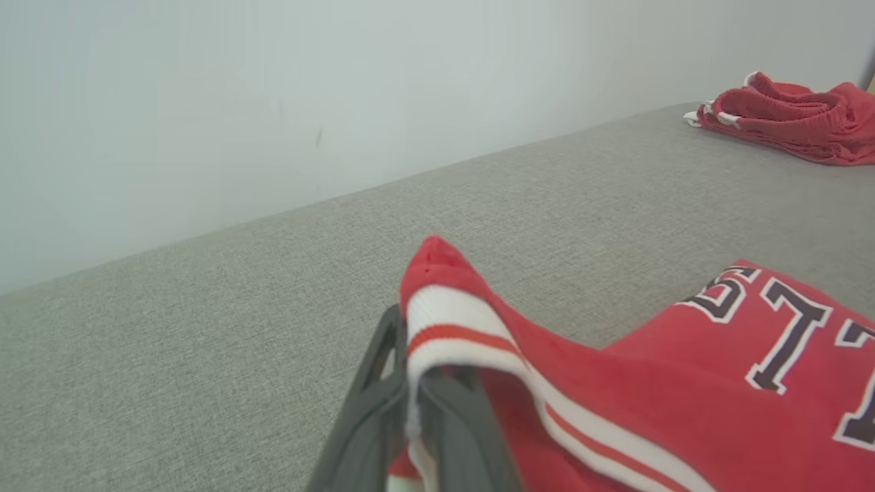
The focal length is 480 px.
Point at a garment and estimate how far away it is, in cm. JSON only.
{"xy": [833, 127], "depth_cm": 35.8}
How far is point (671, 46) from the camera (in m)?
0.689
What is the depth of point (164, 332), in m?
0.247
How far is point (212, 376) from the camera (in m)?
0.219
